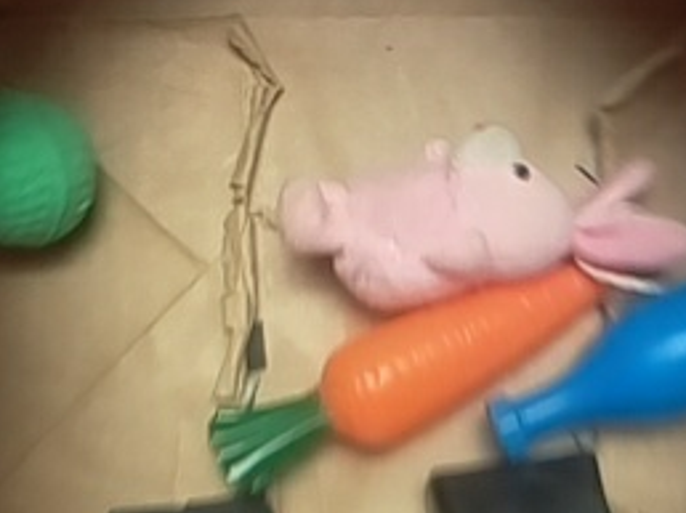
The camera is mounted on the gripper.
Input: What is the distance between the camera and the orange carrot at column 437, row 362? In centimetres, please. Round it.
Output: 23 centimetres
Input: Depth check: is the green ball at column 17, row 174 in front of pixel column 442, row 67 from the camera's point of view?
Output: Yep
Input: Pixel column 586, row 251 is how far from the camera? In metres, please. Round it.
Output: 0.23 metres
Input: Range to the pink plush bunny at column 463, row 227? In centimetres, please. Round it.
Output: 22 centimetres
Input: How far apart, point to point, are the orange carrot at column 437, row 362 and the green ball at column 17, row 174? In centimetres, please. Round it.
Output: 12 centimetres
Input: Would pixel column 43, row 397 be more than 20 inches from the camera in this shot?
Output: Nope
